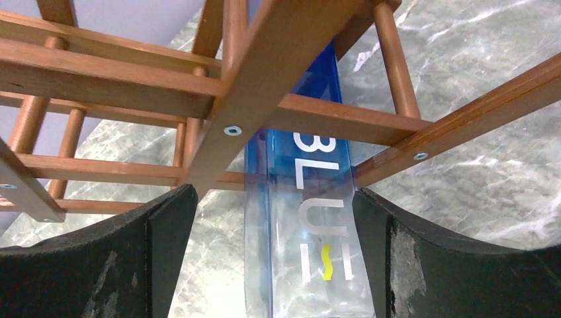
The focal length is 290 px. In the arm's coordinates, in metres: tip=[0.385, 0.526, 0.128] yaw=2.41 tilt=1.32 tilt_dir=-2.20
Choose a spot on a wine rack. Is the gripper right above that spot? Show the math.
Wine rack: pixel (264, 73)
Going straight down, the gripper lands at: (283, 200)
Error right in the picture ≈ 0.025 m, ignoring height (the point only appears left of the landing spot because of the viewpoint)
Error up in the picture ≈ 0.018 m
Picture right, in the arm's axes = (cos(yaw), sin(yaw)) = (cos(2.41), sin(2.41)) = (-0.744, 0.668)
Picture up, in the arm's axes = (-sin(yaw), cos(yaw)) = (-0.668, -0.744)
Move = error right × picture right + error up × picture up = 0.025 × (-0.744, 0.668) + 0.018 × (-0.668, -0.744) = (-0.031, 0.003) m
Target = tip + move = (0.385, 0.526) + (-0.031, 0.003) = (0.354, 0.529) m
Length of the move = √((-0.031)² + 0.003²) = 0.031 m
Lined up (within 0.02 m)? 0.031 ≥ 0.02, so no
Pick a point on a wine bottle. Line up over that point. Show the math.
Wine bottle: pixel (311, 212)
Going straight down, the gripper lands at: (283, 200)
Error right in the picture ≈ 0.013 m
Error up in the picture ≈ -0.006 m
Picture right, in the arm's axes = (cos(yaw), sin(yaw)) = (cos(2.41), sin(2.41)) = (-0.744, 0.668)
Picture up, in the arm's axes = (-sin(yaw), cos(yaw)) = (-0.668, -0.744)
Move = error right × picture right + error up × picture up = 0.013 × (-0.744, 0.668) + (-0.006) × (-0.668, -0.744) = (-0.006, 0.013) m
Target = tip + move = (0.385, 0.526) + (-0.006, 0.013) = (0.379, 0.539) m
Length of the move = √((-0.006)² + 0.013²) = 0.014 m
Lined up already (within 0.02 m)? 0.014 < 0.02, so yes
